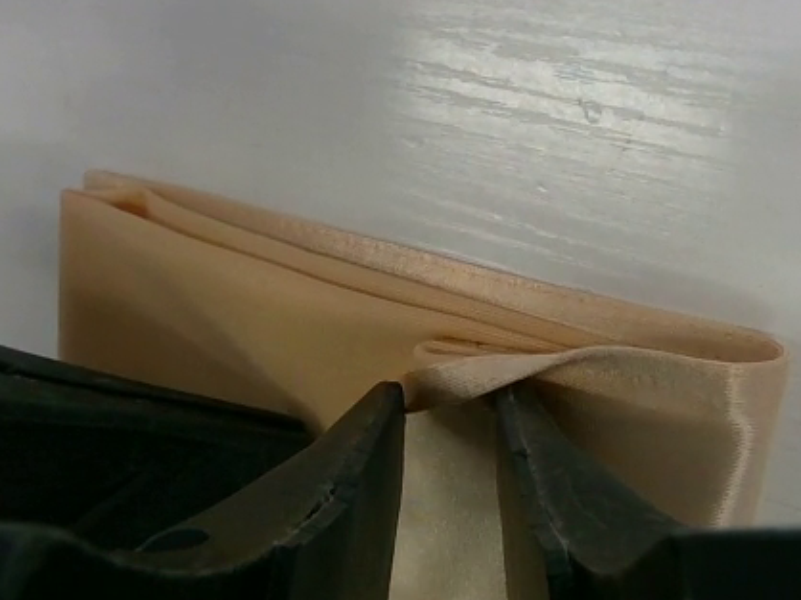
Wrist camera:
Checking: how far is the cloth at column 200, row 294 from my camera right now?
171 mm
I'm aiming for the cloth: left or right from here?
left
